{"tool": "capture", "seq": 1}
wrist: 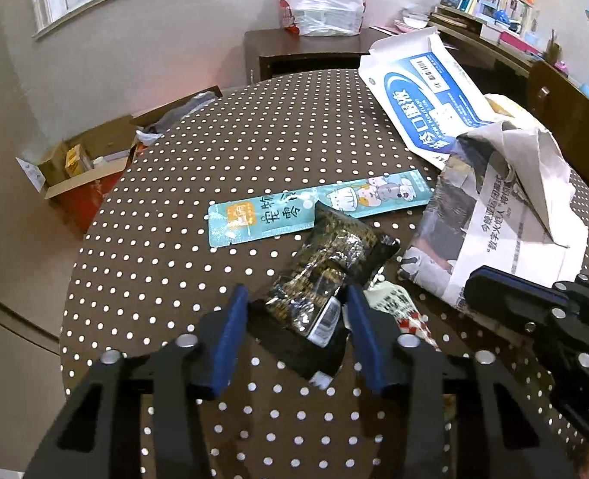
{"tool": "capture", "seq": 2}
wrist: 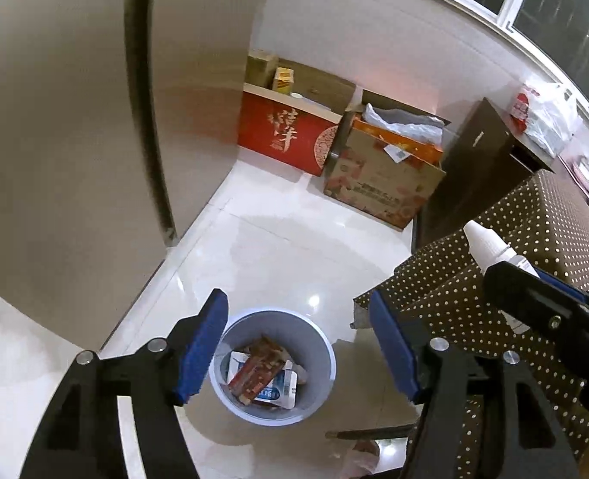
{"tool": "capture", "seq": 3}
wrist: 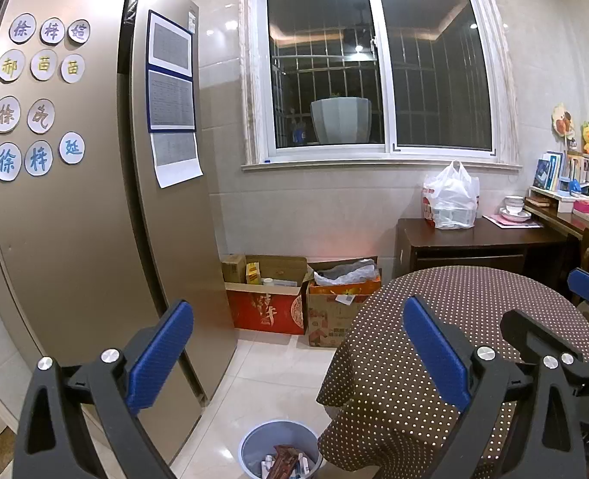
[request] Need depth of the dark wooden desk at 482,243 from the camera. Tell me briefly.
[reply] About 35.1 inches.
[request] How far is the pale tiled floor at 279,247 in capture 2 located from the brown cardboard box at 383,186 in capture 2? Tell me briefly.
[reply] About 17.9 inches, straight-line.
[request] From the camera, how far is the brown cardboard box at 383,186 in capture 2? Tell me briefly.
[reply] Somewhere near 37.9 inches.
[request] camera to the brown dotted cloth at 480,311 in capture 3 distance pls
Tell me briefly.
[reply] The depth is 17.4 inches.
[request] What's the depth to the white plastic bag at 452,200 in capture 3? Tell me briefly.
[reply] Somewhere near 41.1 inches.
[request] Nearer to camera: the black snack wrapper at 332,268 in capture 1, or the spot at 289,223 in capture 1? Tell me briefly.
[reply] The black snack wrapper at 332,268 in capture 1, I think.
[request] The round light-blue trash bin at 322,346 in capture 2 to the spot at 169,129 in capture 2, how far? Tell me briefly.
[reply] About 22.8 inches.
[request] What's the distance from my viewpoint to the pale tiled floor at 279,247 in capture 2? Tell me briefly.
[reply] Looks like 36.2 inches.
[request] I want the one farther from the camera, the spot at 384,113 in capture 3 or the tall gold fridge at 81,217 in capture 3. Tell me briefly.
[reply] It's the spot at 384,113 in capture 3.
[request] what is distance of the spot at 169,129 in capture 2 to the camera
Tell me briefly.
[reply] It's 20.6 inches away.
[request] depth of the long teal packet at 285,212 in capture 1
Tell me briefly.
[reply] Its depth is about 6.1 inches.
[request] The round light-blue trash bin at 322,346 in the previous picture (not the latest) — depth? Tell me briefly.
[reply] Somewhere near 20.4 inches.
